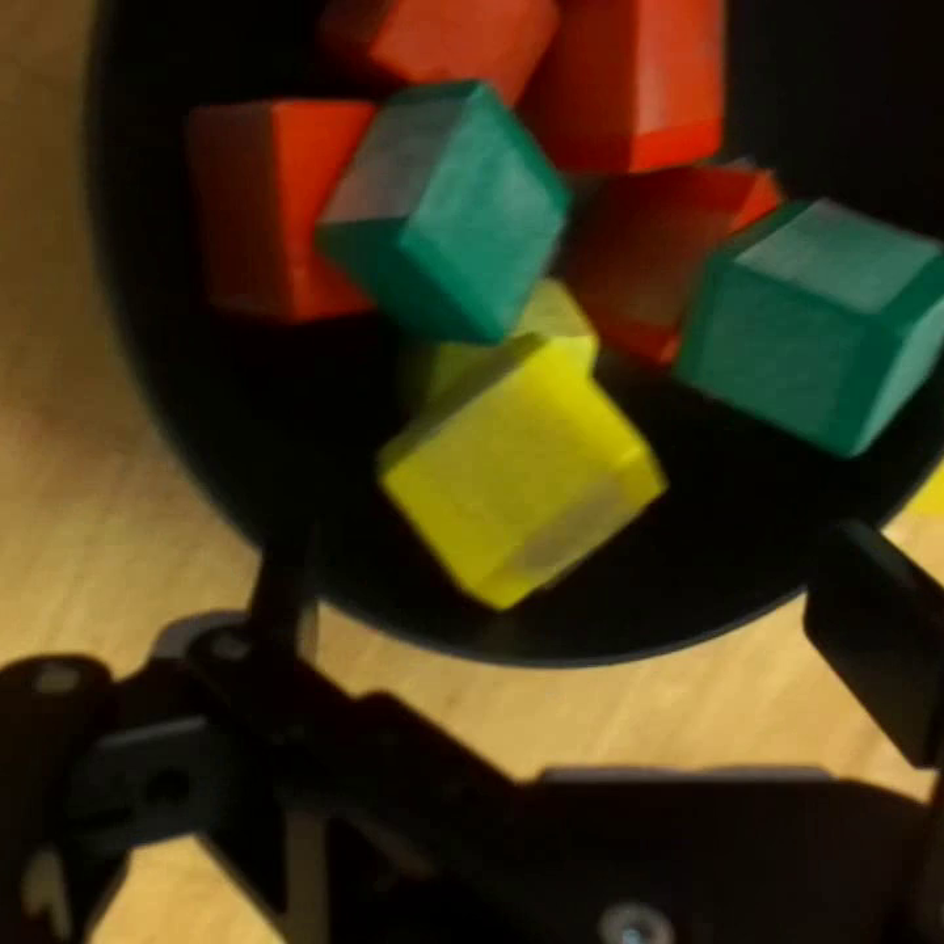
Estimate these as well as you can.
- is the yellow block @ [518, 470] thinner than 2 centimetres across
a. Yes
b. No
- b
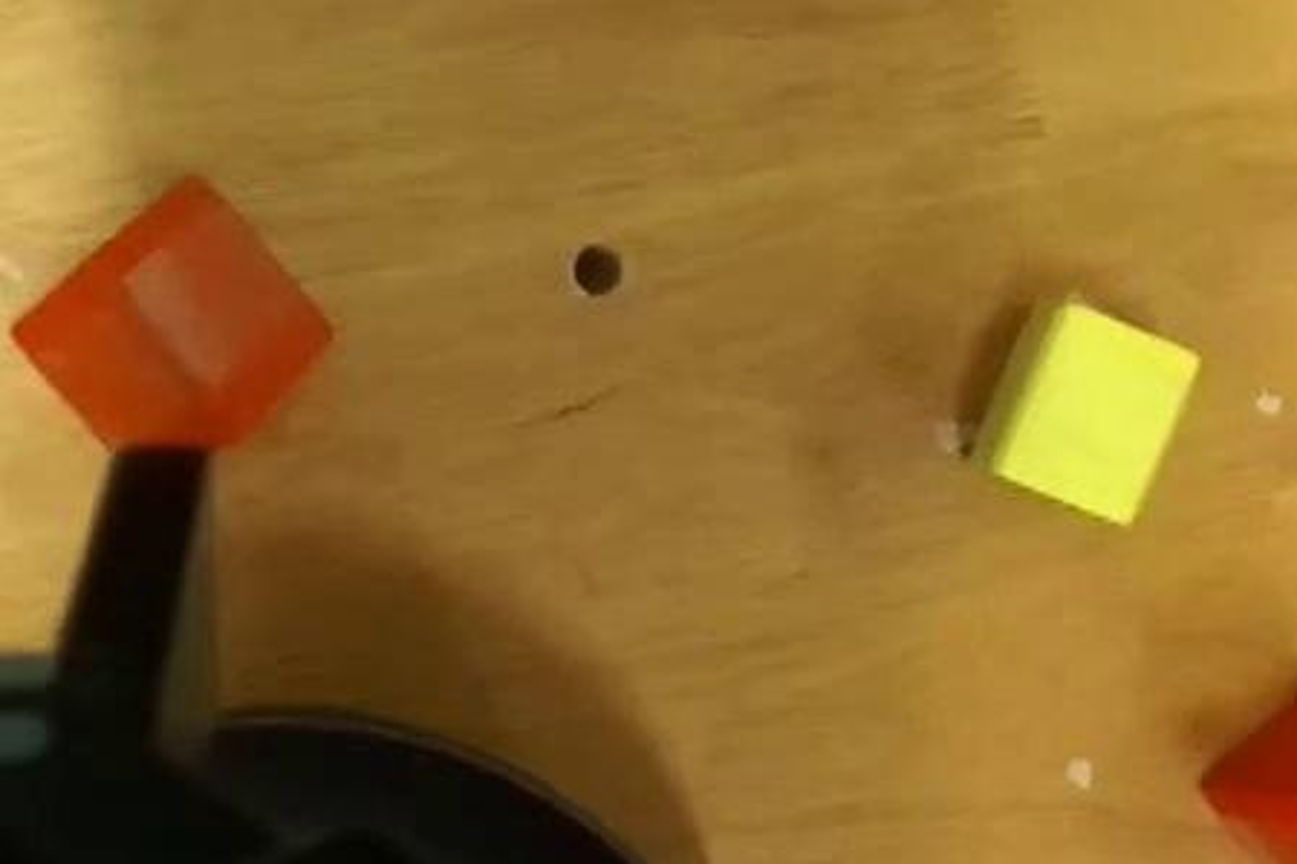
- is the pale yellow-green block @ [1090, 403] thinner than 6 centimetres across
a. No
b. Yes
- b
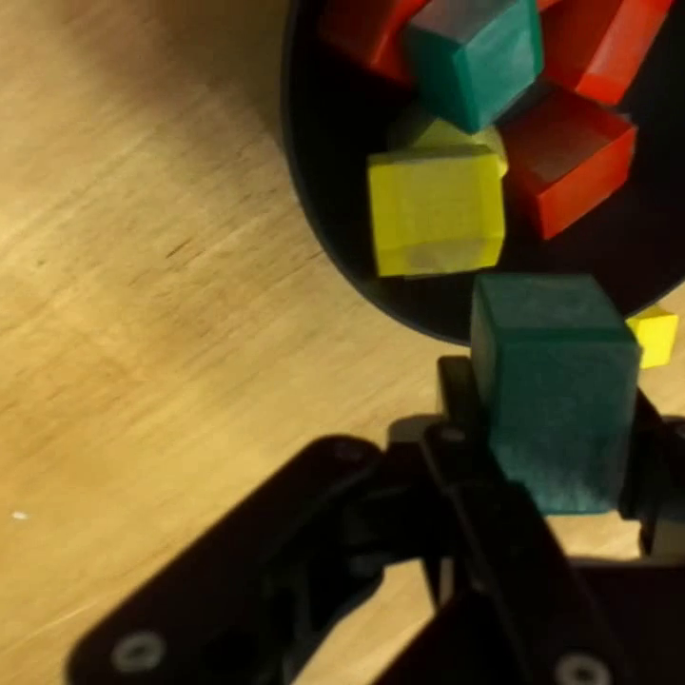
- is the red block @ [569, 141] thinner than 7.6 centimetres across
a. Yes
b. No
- a
